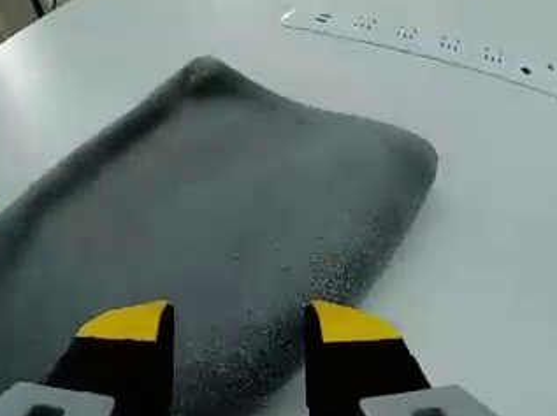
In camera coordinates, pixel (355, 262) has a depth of 15.1 cm.
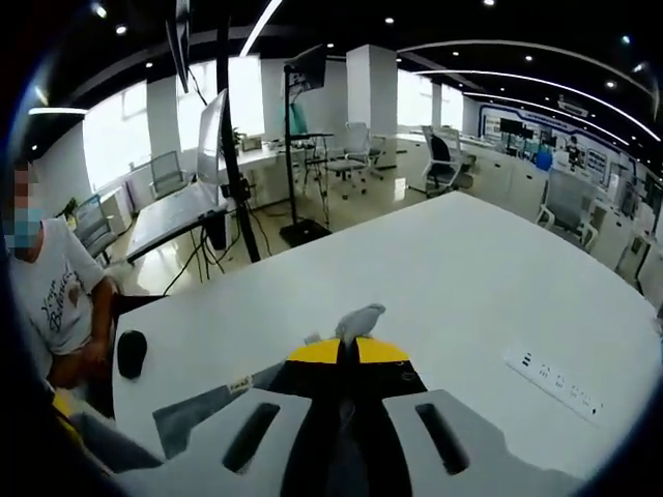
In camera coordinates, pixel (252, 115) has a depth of 341.0 cm.
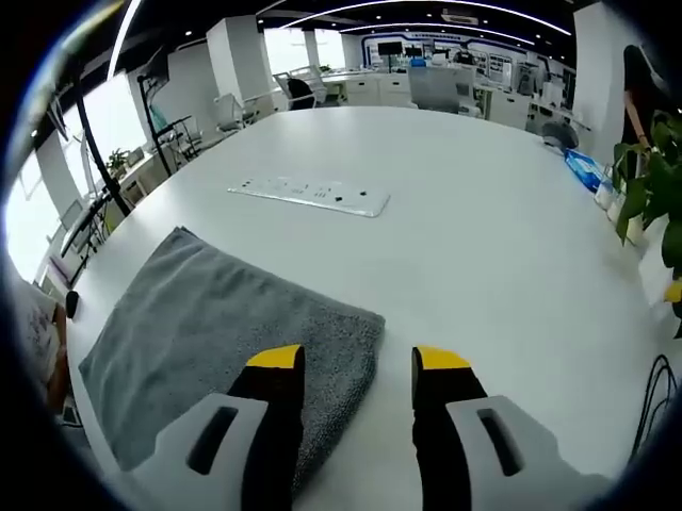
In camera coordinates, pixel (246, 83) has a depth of 294.9 cm.
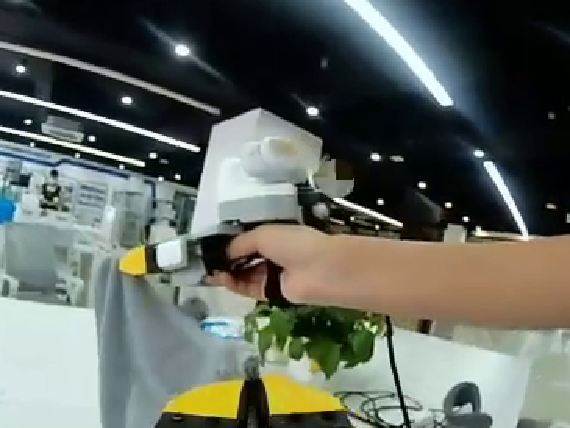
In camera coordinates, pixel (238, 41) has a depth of 291.2 cm.
